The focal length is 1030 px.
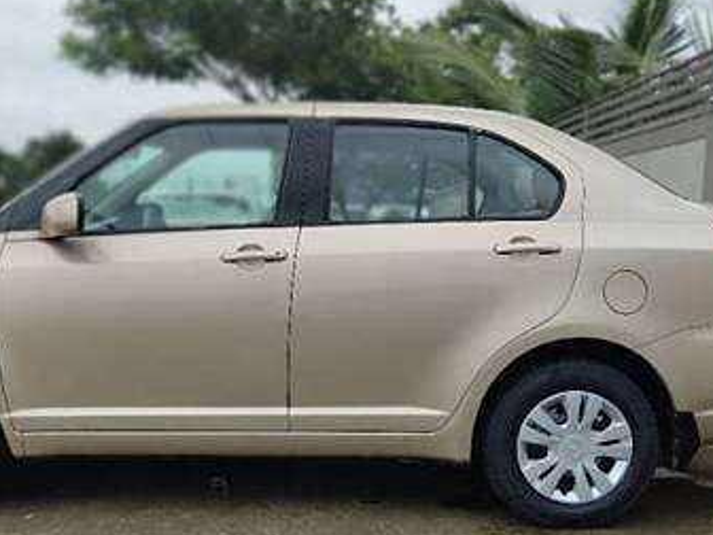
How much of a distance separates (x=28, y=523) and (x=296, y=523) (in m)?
1.04

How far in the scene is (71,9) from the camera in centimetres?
2510

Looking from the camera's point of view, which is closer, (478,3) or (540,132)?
(540,132)

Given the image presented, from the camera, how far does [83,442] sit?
3923 millimetres

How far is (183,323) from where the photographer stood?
12.8 feet

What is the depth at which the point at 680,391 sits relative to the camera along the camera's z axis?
13.2 ft

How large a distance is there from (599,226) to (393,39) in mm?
8670

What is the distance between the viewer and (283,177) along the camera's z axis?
412 cm

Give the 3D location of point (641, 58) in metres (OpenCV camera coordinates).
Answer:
(2.70, -1.98, 10.17)

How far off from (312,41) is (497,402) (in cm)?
2052

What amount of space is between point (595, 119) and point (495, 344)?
19.2 feet

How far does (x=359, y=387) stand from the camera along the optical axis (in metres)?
3.97

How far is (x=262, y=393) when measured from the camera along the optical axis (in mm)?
3951

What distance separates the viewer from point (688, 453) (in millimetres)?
4155

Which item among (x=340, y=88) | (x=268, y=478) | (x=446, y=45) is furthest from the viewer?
(x=340, y=88)

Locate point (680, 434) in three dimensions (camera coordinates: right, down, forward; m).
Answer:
(1.26, 0.65, 4.12)

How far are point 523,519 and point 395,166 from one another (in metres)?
1.50

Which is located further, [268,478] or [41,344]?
[268,478]

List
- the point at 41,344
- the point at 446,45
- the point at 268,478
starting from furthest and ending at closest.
the point at 446,45, the point at 268,478, the point at 41,344

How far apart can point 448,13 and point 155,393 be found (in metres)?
12.8

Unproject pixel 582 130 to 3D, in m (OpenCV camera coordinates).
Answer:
(2.08, -1.26, 9.80)

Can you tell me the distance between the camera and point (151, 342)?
153 inches
